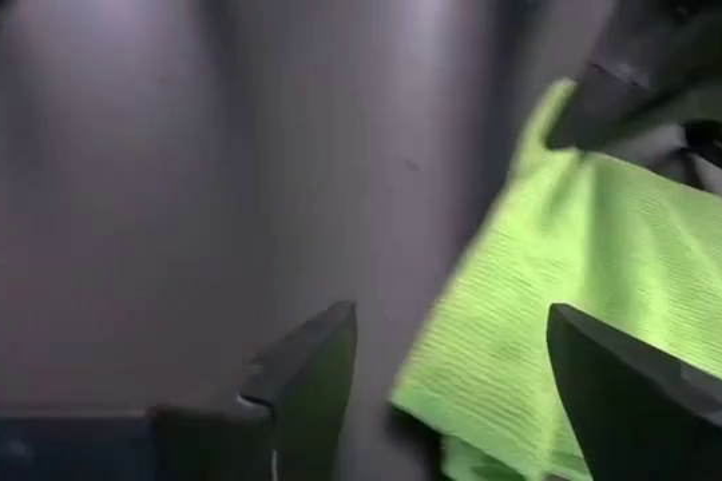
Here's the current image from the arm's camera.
Query: How far must the arm move sideways so the gripper is aligned with the small lime-green towel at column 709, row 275, in cm? Reply in plain English.
Result: 12.0 centimetres right to line up with the small lime-green towel.
Query: In the direction the gripper is pointing, how far off is the small lime-green towel, in cm? Tell me briefly.
Result: 7.9 centimetres more.
